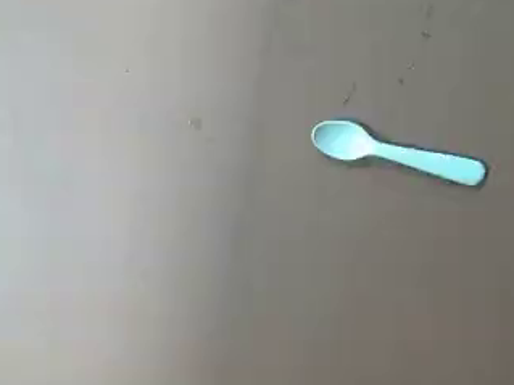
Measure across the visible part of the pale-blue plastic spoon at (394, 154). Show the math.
True span ~ 16.2 cm
Edges: (311, 130), (484, 180)
Apparent span = sqrt((484 - 311)**2 + (180 - 130)**2) = 180 px
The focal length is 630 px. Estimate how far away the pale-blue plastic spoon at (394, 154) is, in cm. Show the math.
Depth = focal length * true span / apparent span = 630 * 16.2 / 180 = 56.7 cm
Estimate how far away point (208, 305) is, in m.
0.596
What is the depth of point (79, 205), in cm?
57.3
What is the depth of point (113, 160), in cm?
56.3
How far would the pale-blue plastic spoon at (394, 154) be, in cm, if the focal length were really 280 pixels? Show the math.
Depth = focal length * true span / apparent span = 280 * 16.2 / 180 = 25.2 cm
